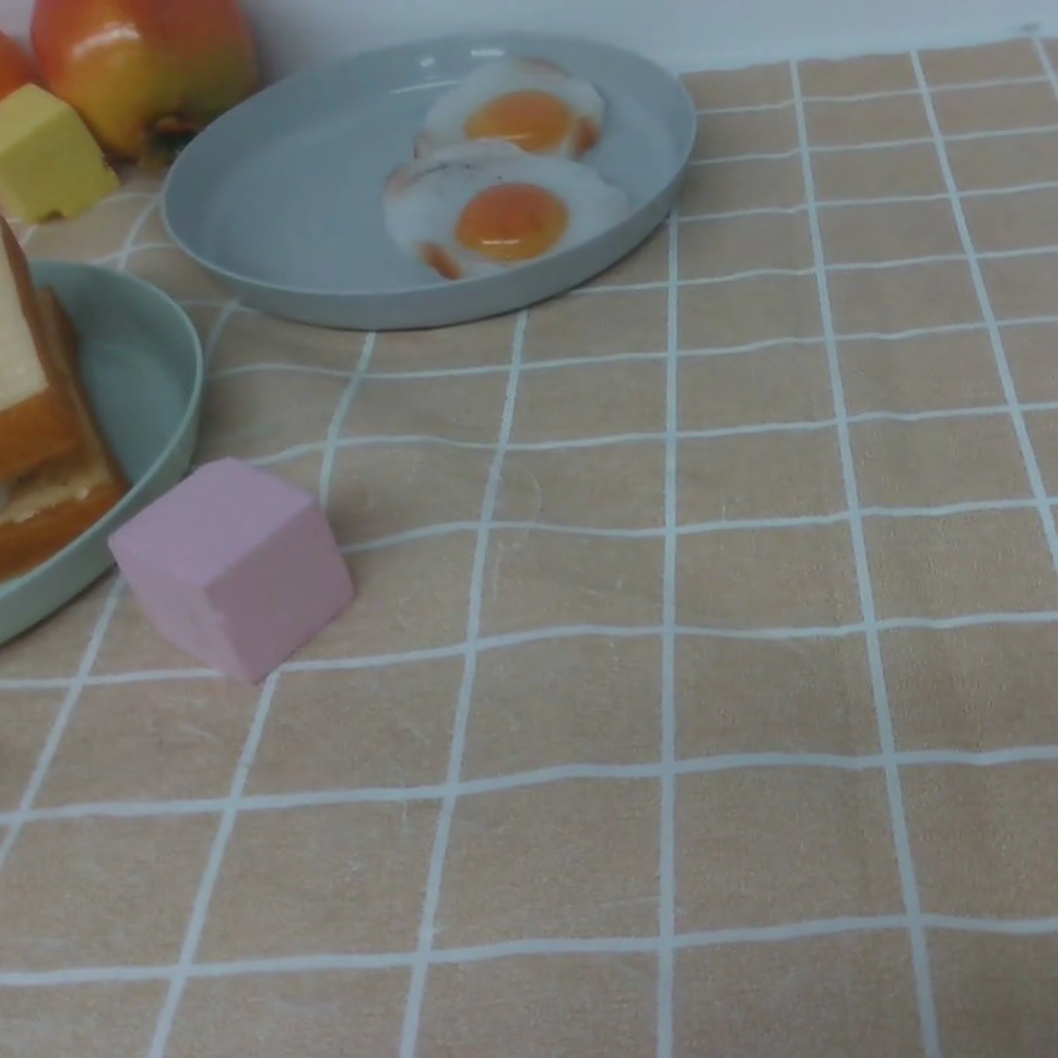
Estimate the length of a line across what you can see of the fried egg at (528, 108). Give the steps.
Real span ≈ 6.9 cm
Endpoints: (431, 108), (604, 108)
Apparent span = 604 − 431 = 173 px
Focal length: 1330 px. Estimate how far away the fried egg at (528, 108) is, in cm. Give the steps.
Distance = focal length × real span ÷ apparent span = 1330 × 6.9 ÷ 173 = 53.0 cm
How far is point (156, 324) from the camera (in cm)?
41.3
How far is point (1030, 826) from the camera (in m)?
0.269
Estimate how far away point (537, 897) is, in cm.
26.8
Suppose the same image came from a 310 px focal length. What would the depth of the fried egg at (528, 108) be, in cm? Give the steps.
Distance = focal length × real span ÷ apparent span = 310 × 6.9 ÷ 173 = 12.4 cm
